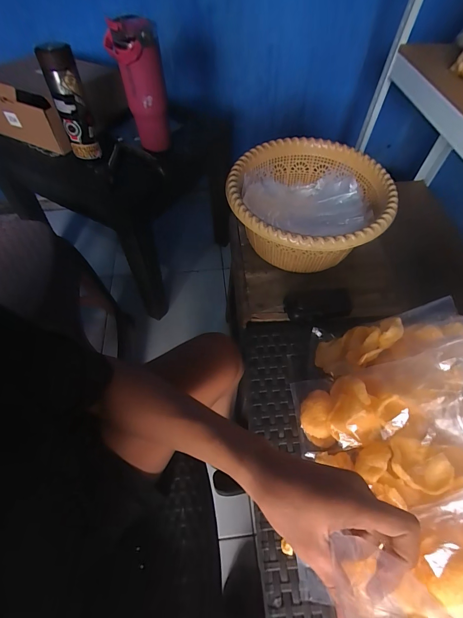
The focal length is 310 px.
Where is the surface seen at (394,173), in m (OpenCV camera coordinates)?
(0.572, -0.474, 1.102)

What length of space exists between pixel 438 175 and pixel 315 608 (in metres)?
1.194

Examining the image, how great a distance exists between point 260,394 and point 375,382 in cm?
15.3

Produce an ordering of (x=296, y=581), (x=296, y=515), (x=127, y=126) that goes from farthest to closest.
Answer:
(x=127, y=126)
(x=296, y=581)
(x=296, y=515)

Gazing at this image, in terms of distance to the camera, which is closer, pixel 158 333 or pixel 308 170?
pixel 308 170

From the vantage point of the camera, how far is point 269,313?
525 millimetres

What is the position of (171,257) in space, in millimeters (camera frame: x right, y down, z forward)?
(-201, -172, 1058)

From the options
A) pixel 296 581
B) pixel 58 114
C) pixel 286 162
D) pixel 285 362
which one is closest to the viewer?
pixel 296 581

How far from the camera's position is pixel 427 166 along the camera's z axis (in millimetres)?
1044

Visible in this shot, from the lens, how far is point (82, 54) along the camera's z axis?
900 mm

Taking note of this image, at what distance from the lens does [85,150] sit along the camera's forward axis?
698mm

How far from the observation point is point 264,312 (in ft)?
1.724

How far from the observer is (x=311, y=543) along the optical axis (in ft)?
0.799

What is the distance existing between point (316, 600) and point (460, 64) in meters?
0.931

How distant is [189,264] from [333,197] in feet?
2.081

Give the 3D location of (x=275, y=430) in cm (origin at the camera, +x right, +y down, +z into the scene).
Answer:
(5.8, 16.1, 41.9)

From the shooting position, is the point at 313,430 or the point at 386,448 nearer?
the point at 386,448

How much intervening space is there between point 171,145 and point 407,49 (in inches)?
24.05

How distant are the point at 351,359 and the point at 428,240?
79.4 centimetres

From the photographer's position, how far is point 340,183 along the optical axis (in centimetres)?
59.8

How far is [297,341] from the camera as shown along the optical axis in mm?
487

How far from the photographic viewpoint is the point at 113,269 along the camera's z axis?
1.133 meters

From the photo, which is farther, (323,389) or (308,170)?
(308,170)
